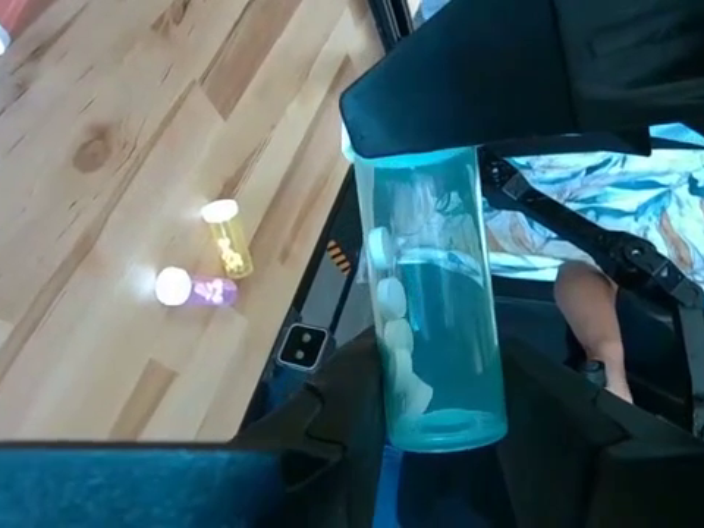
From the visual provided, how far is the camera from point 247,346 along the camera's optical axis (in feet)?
1.490

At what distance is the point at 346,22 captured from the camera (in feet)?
1.819

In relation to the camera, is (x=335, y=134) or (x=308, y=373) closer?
(x=308, y=373)

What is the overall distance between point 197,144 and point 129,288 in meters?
0.120

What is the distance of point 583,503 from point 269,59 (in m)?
0.453

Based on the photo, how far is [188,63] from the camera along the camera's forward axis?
0.364m

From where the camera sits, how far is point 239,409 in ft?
1.494

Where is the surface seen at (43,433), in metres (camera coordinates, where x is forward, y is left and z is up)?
(0.301, 0.183, -0.101)

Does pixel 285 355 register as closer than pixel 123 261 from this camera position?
No

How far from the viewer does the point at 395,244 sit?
3.69 inches

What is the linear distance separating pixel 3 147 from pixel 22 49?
0.054 meters

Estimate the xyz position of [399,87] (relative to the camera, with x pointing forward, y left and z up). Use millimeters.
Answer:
(82, -8, 31)

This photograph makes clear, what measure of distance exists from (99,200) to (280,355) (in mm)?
227

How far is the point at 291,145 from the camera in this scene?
483 mm

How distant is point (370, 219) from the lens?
97 millimetres

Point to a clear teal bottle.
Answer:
[427, 295]

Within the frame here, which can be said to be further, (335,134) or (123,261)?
(335,134)

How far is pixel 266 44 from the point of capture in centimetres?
43.6
